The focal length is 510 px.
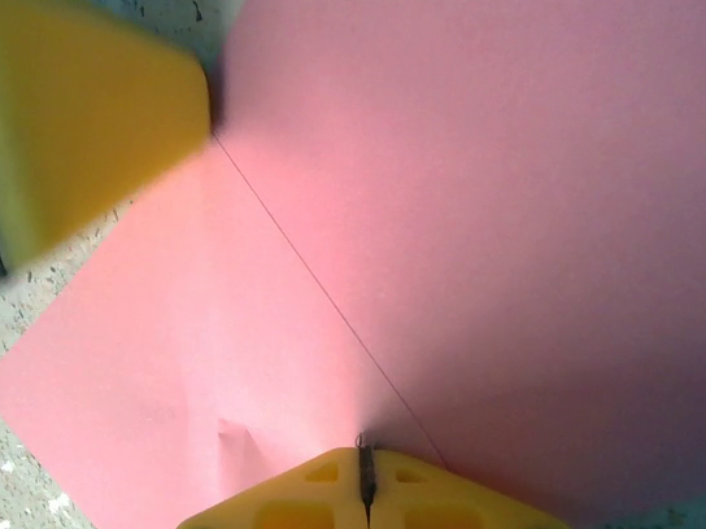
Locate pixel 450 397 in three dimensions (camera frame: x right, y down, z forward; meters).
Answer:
(0.015, 0.021, 0.079)

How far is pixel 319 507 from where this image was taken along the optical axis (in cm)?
6.8

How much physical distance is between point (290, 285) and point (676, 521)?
6.8 cm

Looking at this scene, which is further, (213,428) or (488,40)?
(213,428)

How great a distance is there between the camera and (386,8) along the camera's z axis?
0.070 meters

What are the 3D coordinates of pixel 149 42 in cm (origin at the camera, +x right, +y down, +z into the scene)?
(-2.9, -3.2, 7.5)

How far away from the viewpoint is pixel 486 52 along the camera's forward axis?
64mm

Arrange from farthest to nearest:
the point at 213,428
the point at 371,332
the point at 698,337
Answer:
the point at 213,428 > the point at 371,332 > the point at 698,337

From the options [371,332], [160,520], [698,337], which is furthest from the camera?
[160,520]

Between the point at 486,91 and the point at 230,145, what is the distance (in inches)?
1.86

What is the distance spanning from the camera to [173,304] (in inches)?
4.45

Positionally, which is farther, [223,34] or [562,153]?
[223,34]

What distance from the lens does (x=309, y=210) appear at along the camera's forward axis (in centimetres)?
8.6

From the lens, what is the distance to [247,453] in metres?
0.112

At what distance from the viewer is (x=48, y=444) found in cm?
17.3

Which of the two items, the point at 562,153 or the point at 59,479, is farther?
the point at 59,479

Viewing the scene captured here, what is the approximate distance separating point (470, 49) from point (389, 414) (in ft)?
0.189

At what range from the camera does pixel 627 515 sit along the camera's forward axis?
0.220 feet

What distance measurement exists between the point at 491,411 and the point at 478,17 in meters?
0.054

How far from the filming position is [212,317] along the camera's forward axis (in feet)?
0.349

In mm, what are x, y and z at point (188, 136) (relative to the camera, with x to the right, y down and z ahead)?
(-27, -21, 85)

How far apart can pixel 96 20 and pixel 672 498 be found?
0.097m

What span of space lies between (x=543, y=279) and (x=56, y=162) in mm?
64
